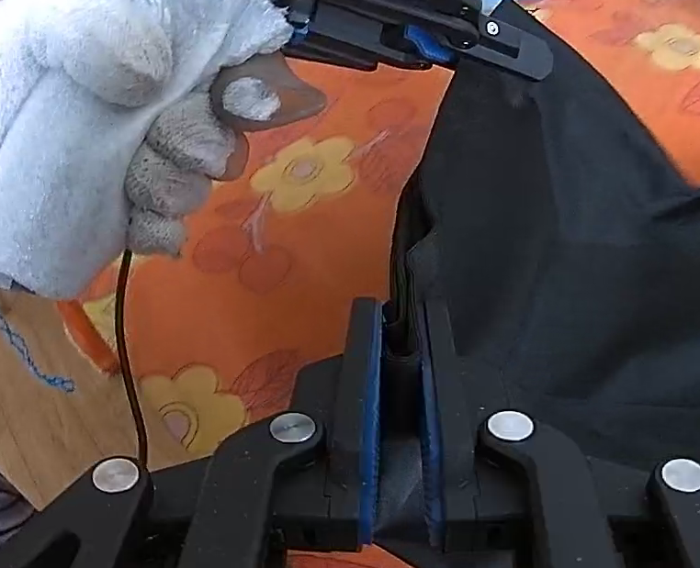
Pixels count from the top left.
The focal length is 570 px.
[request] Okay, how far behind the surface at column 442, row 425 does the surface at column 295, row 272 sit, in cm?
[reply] Close to 20.8 cm.
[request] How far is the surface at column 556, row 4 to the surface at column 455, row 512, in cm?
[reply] About 47.1 cm.
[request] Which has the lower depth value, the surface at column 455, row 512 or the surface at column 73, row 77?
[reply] The surface at column 455, row 512, by the look of it.
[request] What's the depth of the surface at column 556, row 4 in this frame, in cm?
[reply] It's 42.1 cm away.
